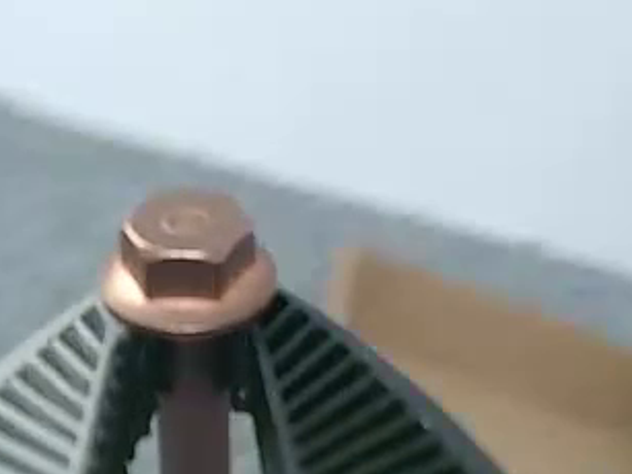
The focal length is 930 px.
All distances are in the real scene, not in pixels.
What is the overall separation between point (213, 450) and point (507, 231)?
413mm

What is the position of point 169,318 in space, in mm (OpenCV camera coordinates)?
(-17, 9, 107)

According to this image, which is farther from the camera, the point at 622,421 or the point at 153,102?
the point at 153,102

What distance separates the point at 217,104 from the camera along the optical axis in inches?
18.49

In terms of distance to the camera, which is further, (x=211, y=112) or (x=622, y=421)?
(x=211, y=112)

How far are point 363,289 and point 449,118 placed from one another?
143 mm

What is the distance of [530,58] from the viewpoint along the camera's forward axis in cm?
46.5

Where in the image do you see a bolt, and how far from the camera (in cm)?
(190, 365), 11.3 cm

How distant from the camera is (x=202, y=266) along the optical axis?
0.11 meters

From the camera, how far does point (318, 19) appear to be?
44.9 cm

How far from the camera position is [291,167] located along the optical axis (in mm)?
491

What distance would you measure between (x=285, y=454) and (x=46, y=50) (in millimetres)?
395

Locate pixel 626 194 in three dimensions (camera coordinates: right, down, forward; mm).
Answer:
(167, -23, 509)

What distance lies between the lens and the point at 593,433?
38.9 cm

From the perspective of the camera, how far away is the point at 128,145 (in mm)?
467

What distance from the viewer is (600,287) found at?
0.52m

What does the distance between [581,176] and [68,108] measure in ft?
0.89

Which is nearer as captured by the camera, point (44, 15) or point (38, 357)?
point (38, 357)
